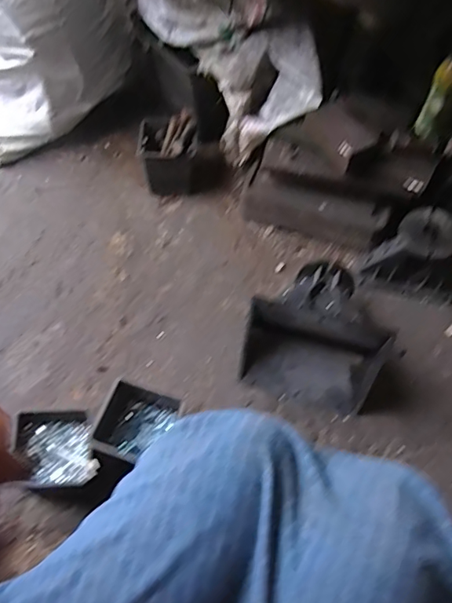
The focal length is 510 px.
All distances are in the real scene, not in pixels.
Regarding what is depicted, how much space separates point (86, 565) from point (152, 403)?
19.70 inches

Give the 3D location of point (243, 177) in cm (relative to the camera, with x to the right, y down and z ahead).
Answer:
(4.2, -30.0, 126.4)

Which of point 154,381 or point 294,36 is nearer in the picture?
point 154,381

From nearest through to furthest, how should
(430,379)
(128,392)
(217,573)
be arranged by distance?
(217,573), (128,392), (430,379)

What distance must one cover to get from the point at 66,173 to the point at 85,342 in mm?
486

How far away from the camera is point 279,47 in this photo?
119.0cm

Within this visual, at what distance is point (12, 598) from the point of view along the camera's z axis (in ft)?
1.386

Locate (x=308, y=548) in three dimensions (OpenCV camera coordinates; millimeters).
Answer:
(68, 202, 409)

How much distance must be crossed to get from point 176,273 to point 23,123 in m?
0.540

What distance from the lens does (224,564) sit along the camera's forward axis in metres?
0.413

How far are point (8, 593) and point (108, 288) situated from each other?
2.448 feet

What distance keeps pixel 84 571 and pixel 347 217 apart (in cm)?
91.3

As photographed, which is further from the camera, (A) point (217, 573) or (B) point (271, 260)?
(B) point (271, 260)

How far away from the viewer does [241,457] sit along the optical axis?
1.469 feet

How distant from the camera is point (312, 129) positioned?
1126 mm

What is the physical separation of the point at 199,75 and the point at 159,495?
38.27 inches

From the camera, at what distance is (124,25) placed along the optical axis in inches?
50.50

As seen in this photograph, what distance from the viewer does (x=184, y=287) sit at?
1.120 meters

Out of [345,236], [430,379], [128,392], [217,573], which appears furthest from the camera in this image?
[345,236]

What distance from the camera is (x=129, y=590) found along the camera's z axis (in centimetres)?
40.1

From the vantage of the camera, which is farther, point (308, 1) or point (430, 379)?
point (308, 1)

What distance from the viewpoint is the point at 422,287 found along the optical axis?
1.099 meters

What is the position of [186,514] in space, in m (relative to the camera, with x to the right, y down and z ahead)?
(-0.034, 0.182, 0.425)
